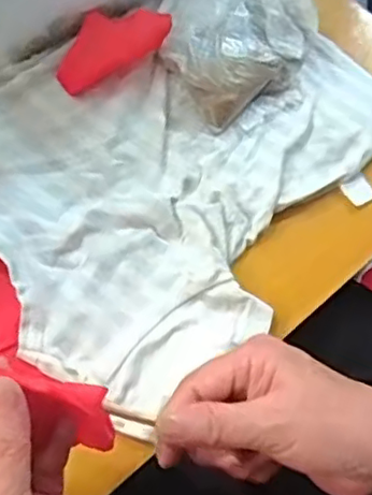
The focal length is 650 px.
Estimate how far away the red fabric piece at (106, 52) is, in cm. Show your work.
Opposite edges: (56, 74), (171, 18)
Physical span ~ 9.3 cm
Apparent span = sqrt((171 - 56)**2 + (74 - 18)**2) = 128 px
Depth = focal length * physical span / apparent span = 650 * 9.3 / 128 = 47.2 cm
